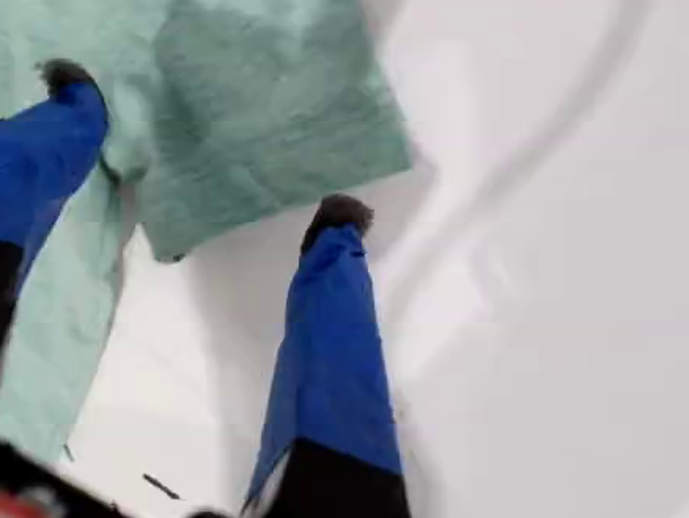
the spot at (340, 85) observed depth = 8.2 inches
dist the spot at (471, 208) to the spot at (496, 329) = 1.5 inches
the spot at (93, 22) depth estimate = 8.5 inches
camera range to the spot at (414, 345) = 9.3 inches
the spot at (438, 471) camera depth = 9.8 inches
